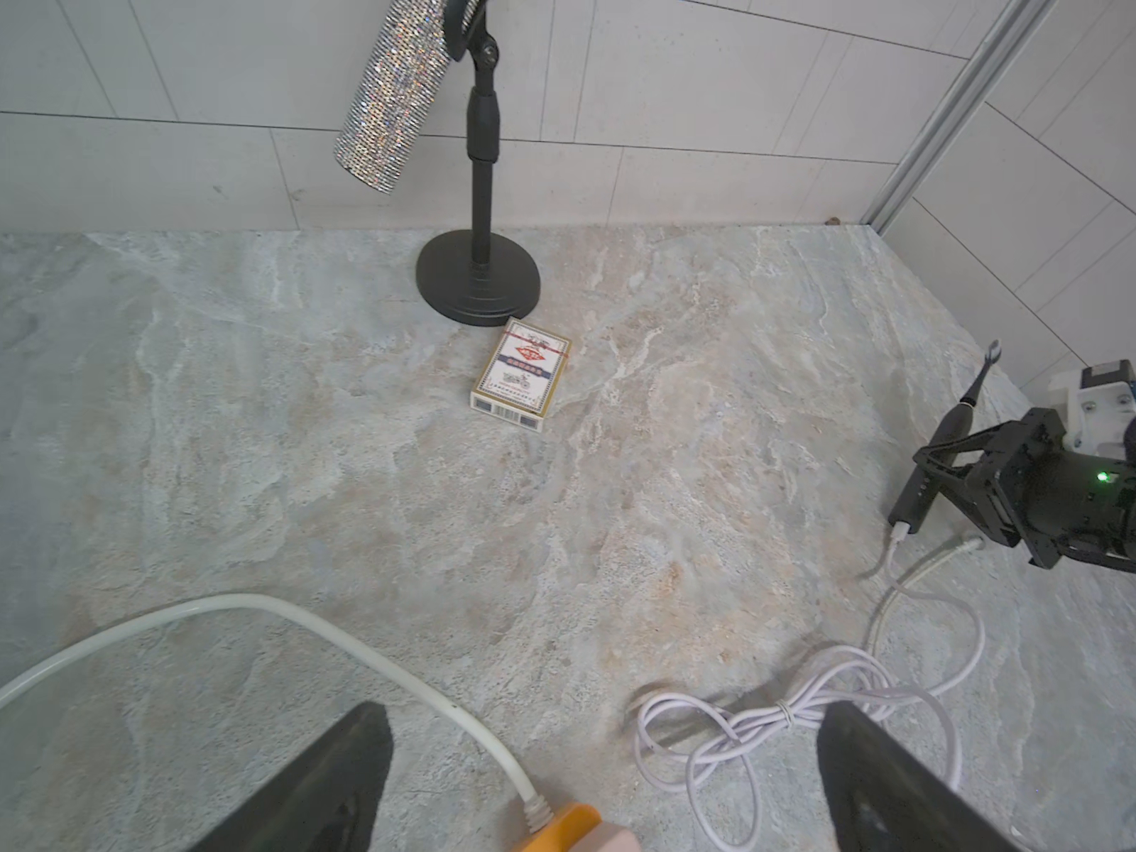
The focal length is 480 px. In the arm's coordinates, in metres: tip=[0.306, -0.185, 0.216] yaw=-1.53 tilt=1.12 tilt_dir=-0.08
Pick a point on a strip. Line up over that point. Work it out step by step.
Strip: at (566, 826)
Going straight down, the gripper lands at: (519, 783)
Offset right in the picture ~ 0.022 m
Offset up in the picture ~ -0.017 m
Picture right, in the arm's axes = (cos(yaw), sin(yaw)) = (cos(-1.53), sin(-1.53)) = (0.041, -0.999)
Picture up, in the arm's axes = (-sin(yaw), cos(yaw)) = (0.999, 0.041)
Move = offset right * picture right + offset up * picture up = 0.022 * (0.041, -0.999) + (-0.017) * (0.999, 0.041) = (-0.016, -0.023) m
New position = tip + move = (0.306, -0.185) + (-0.016, -0.023) = (0.290, -0.208) m
Length of the move = sqrt((-0.016)**2 + (-0.023)**2) = 0.028 m
Lined up before moving (within 0.02 m)? 0.028 >= 0.02, so no
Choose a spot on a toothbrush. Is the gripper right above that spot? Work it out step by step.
Toothbrush: at (916, 498)
Going straight down, the gripper lands at: (519, 783)
Offset right in the picture ~ 0.314 m
Offset up in the picture ~ 0.192 m
Picture right, in the arm's axes = (cos(yaw), sin(yaw)) = (cos(-1.53), sin(-1.53)) = (0.041, -0.999)
Picture up, in the arm's axes = (-sin(yaw), cos(yaw)) = (0.999, 0.041)
Move = offset right * picture right + offset up * picture up = 0.314 * (0.041, -0.999) + 0.192 * (0.999, 0.041) = (0.205, -0.306) m
New position = tip + move = (0.306, -0.185) + (0.205, -0.306) = (0.511, -0.491) m
Length of the move = sqrt(0.205**2 + (-0.306)**2) = 0.368 m
Lined up (within 0.02 m)? 0.368 >= 0.02, so no
